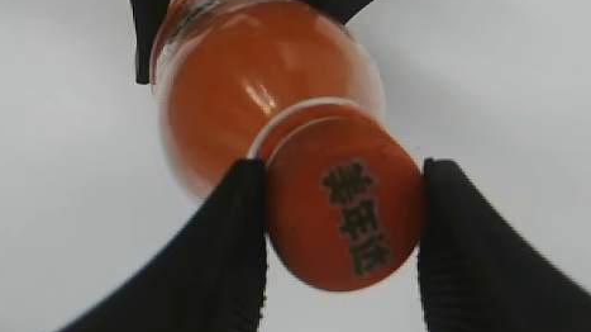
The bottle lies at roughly 148 millimetres from the camera.
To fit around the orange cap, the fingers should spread 28 millimetres.
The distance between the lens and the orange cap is 106 millimetres.
